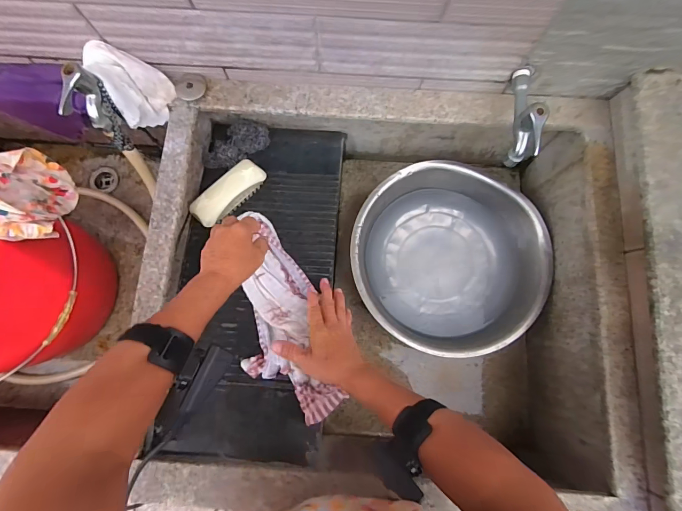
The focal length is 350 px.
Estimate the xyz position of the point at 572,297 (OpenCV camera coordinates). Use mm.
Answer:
(361, 65, 549)

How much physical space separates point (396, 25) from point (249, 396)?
52.9 centimetres

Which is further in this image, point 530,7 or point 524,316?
point 524,316

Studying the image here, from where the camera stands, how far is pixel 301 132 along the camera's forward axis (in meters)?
0.65

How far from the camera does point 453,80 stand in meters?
0.52

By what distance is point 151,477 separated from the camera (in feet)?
1.46

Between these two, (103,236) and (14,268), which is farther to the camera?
(103,236)

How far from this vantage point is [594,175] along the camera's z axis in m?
0.51

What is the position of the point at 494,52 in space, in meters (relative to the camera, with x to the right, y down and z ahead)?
(0.200, -0.265, 0.461)

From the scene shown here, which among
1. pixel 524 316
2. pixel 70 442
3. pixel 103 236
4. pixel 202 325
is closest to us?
pixel 70 442

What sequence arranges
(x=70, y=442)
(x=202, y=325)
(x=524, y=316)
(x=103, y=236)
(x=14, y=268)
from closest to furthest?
(x=70, y=442)
(x=202, y=325)
(x=14, y=268)
(x=524, y=316)
(x=103, y=236)

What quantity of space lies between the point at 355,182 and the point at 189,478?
1.878ft

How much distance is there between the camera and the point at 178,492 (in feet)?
1.44

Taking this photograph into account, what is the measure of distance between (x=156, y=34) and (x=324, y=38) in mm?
228

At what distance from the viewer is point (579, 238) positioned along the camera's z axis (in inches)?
21.58

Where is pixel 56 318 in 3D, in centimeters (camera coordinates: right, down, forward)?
(-43.9, 9.8, 54.3)

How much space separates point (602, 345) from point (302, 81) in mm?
574

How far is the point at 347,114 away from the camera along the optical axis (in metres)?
0.54

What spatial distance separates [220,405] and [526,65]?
0.64 m

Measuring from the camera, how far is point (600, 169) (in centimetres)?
51.3

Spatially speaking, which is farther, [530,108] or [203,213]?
[203,213]

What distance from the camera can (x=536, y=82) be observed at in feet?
1.69

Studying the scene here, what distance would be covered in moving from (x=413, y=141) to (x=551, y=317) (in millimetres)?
396
